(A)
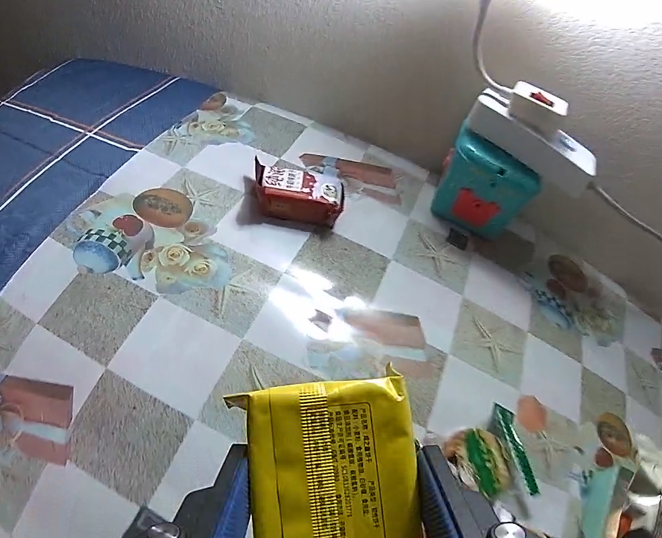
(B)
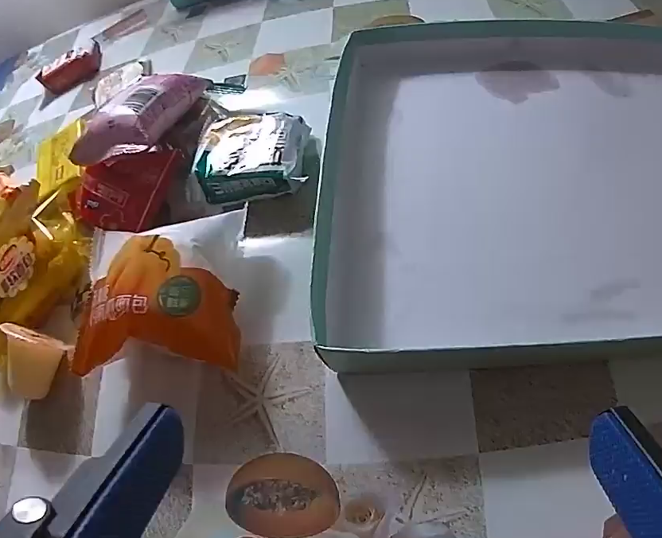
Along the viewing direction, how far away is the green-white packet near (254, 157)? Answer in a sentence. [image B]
The range from the camera to the green-white packet near (254, 157) is 27.1 cm.
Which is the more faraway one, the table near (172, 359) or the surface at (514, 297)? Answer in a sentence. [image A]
Between the table near (172, 359) and the surface at (514, 297), the object deeper in the scene is the surface at (514, 297).
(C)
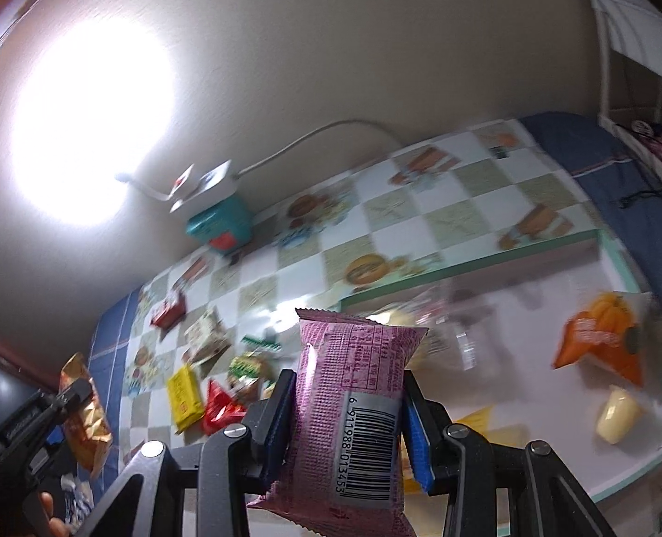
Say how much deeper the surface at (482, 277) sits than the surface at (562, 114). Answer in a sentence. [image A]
The additional distance from the camera to the surface at (482, 277), beyond the surface at (562, 114), is 7.0 cm.
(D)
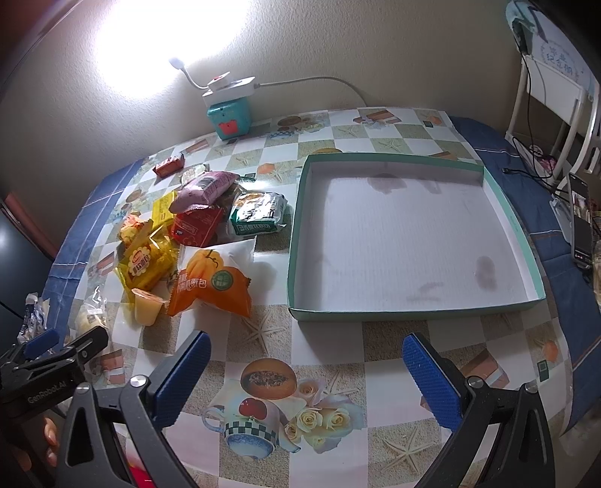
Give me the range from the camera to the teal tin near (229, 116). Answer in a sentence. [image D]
The range from the camera to the teal tin near (229, 116) is 38.8 cm.
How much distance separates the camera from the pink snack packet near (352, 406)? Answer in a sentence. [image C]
The camera sees the pink snack packet near (352, 406) at a depth of 8.7 cm.
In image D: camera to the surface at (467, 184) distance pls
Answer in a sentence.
Measured from the camera, the surface at (467, 184) is 27.7 cm away.
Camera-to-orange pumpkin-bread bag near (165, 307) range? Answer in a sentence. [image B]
The orange pumpkin-bread bag near (165, 307) lies at roughly 21.4 cm from the camera.
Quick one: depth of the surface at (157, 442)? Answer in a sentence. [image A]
The surface at (157, 442) is at a depth of 20.1 cm.
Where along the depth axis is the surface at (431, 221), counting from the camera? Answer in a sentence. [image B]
Along the camera's viewing axis, the surface at (431, 221) is 24.9 cm out.
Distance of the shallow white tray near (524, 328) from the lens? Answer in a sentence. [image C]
The distance between the lens and the shallow white tray near (524, 328) is 20.4 cm.
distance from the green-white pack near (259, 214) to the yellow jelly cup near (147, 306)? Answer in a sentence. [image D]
The distance of the green-white pack near (259, 214) from the yellow jelly cup near (147, 306) is about 16.9 cm.
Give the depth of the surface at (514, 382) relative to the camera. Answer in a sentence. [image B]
Looking through the camera, the surface at (514, 382) is about 20.0 cm away.
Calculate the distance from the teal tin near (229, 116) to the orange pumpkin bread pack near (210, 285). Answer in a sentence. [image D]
Between the teal tin near (229, 116) and the orange pumpkin bread pack near (210, 285), the distance is 38.1 cm.
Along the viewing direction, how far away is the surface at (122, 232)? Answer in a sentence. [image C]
The surface at (122, 232) has a depth from the camera of 45.1 cm.
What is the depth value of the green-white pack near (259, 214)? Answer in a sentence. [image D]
Seen from the camera, the green-white pack near (259, 214) lies at a depth of 26.0 cm.
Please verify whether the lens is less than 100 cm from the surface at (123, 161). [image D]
Yes.
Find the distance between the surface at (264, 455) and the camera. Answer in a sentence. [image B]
Looking through the camera, the surface at (264, 455) is about 20.9 cm away.
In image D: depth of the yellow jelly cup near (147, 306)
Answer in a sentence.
The depth at the yellow jelly cup near (147, 306) is 21.2 cm.
